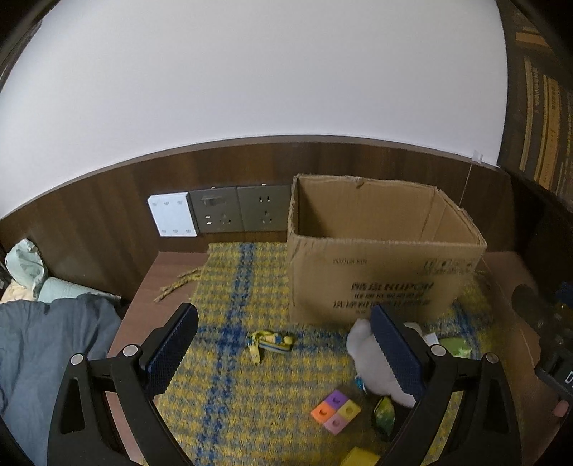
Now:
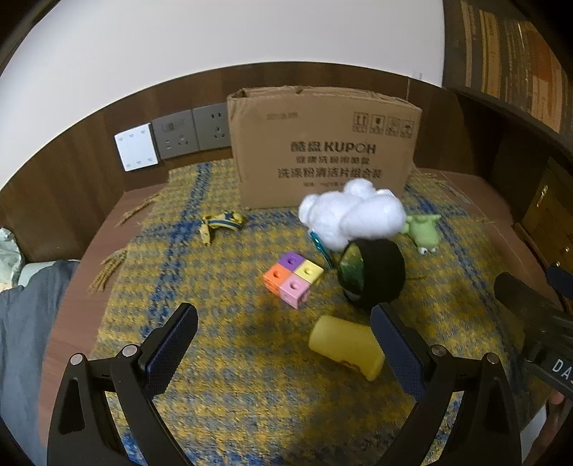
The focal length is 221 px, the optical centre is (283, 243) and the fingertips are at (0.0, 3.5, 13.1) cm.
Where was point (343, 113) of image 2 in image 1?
[413, 260]
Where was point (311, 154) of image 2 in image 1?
[370, 292]
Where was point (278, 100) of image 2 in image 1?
[348, 246]
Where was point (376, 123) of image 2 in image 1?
[441, 265]
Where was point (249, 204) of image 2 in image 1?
[298, 320]
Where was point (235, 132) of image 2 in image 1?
[296, 269]
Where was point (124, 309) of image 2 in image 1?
[177, 413]
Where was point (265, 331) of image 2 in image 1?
[306, 450]
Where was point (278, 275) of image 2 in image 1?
[323, 412]
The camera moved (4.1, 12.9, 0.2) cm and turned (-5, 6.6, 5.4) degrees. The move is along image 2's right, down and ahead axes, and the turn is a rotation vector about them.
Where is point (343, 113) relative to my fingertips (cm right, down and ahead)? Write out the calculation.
In image 1: (413, 260)
Lens distortion: too large to triangulate
Depth ≈ 20.5 cm
Right of the camera ≈ 6.5 cm
Down from the camera ≈ -14.2 cm
From the fingertips = (right, down, depth) - fingertips = (6.5, -14.2, 20.5) - (0.0, 3.5, 13.1) = (6.5, -17.7, 7.4) cm
Between the fingers? no
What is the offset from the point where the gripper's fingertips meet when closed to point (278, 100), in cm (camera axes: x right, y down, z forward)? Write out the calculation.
In image 1: (348, 246)
Lens distortion: too large to triangulate
Depth ≈ 19.4 cm
Right of the camera ≈ -0.6 cm
Down from the camera ≈ -14.8 cm
From the fingertips = (right, down, depth) - fingertips = (-0.6, -14.8, 19.4) - (0.0, 3.5, 13.1) = (-0.6, -18.3, 6.3) cm
Between the fingers? no
